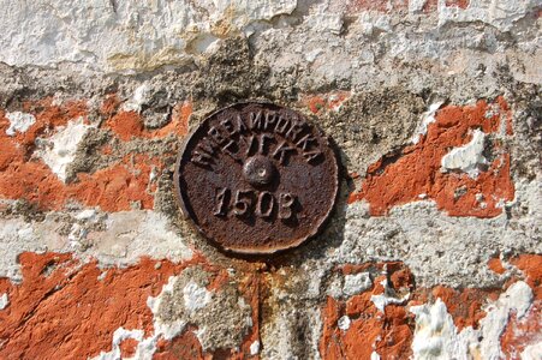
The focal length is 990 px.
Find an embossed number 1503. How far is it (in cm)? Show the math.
Location: (254, 203)
Edges: (215, 201), (292, 205)
Span in the image = sqrt((292 - 215)**2 + (205 - 201)**2) = 77 px
True span ~ 3.9 cm
Depth = focal length * true span / span in the image = 990 * 3.9 / 77 = 50.1 cm
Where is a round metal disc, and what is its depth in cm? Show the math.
Location: (257, 178)
Edges: (176, 171), (338, 186)
Span in the image = sqrt((338 - 176)**2 + (186 - 171)**2) = 163 px
True span ~ 8.2 cm
Depth = focal length * true span / span in the image = 990 * 8.2 / 163 = 49.8 cm
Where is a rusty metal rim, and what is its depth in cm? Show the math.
Location: (245, 250)
Edges: (174, 173), (335, 203)
Span in the image = sqrt((335 - 174)**2 + (203 - 173)**2) = 164 px
True span ~ 8.1 cm
Depth = focal length * true span / span in the image = 990 * 8.1 / 164 = 48.9 cm
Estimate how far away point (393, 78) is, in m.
0.515
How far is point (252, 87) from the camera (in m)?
0.514
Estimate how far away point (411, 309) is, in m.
0.483
